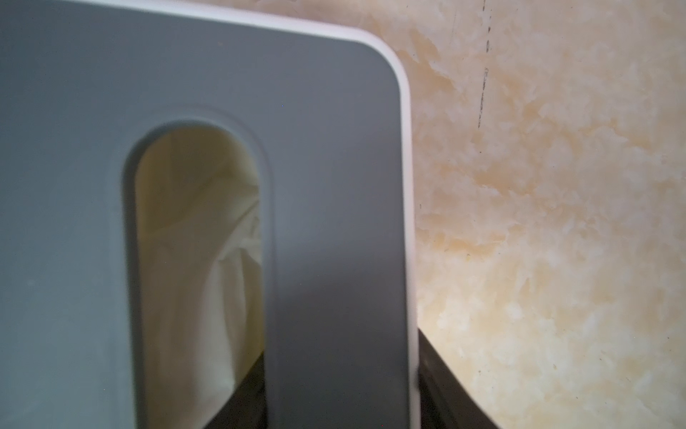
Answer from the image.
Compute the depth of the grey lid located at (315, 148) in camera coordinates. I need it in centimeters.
6.5 centimeters
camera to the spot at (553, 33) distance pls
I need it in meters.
0.189 meters
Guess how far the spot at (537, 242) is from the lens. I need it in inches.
7.6 inches
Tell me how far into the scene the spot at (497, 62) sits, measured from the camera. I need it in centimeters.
18.2 centimeters
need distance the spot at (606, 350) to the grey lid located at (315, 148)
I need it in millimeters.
304 millimeters
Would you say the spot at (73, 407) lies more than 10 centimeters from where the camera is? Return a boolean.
False
